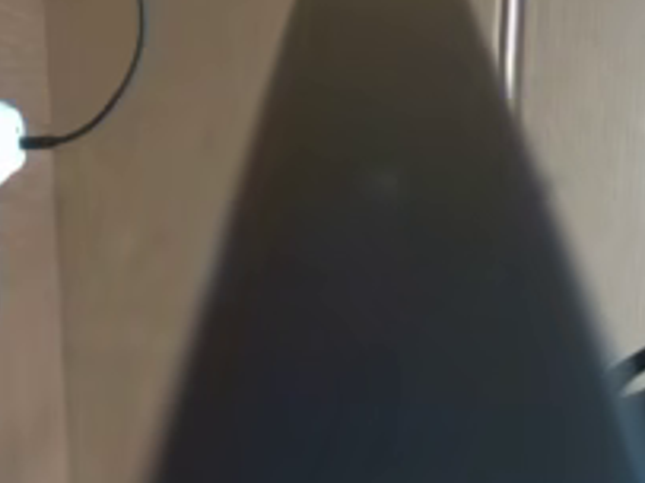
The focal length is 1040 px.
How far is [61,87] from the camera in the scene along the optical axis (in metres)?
1.03

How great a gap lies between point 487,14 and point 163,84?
31.8 centimetres

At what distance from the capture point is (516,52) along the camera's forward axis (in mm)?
1026

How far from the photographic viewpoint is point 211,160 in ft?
3.39

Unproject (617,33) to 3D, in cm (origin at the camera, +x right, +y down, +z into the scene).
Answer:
(28.2, -19.6, 102.5)

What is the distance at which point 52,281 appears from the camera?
3.271 ft

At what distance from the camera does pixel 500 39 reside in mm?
1025

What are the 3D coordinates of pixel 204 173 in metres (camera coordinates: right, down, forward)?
(-0.117, -0.065, 1.035)

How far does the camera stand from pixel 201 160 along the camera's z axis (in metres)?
1.03

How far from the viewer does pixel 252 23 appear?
102.2cm

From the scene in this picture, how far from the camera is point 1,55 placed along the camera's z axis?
856 millimetres

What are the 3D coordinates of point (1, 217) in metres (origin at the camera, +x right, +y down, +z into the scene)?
(-0.259, -0.018, 0.836)

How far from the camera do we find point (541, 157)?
1038mm
